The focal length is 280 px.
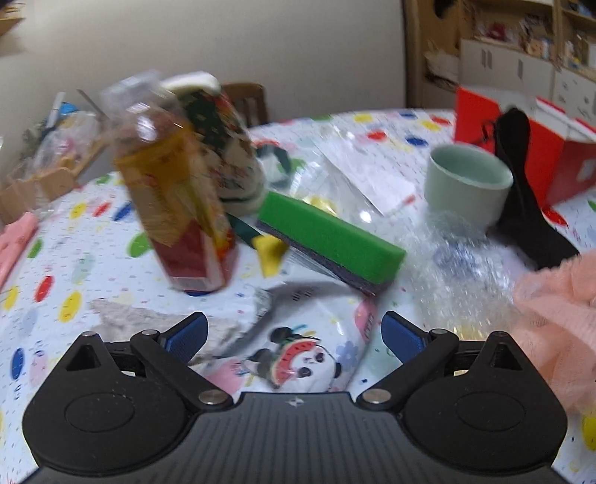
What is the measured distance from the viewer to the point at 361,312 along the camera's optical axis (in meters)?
0.175

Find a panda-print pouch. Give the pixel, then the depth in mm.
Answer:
[298, 358], 151 mm

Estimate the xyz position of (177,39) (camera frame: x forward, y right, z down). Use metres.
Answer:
(0.770, -0.453, -0.797)

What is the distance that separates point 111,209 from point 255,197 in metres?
0.273

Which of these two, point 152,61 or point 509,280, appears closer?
point 509,280

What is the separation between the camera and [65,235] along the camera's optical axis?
1.175ft

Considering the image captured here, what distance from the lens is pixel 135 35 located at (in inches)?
27.48

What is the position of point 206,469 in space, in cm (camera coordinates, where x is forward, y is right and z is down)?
(3.5, -1.6, 3.8)

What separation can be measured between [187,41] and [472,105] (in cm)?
101.0

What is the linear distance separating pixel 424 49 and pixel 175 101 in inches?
121.47

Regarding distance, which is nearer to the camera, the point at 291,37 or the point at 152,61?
the point at 152,61

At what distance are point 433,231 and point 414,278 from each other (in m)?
0.064

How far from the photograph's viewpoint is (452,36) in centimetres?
176.4

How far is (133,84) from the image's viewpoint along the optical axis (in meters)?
0.134

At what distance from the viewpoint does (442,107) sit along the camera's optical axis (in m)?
2.219

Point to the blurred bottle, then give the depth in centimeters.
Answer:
(175, 194), 17.7 centimeters

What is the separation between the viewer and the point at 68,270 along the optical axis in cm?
28.9

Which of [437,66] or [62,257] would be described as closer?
[62,257]

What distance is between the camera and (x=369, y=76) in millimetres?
1055
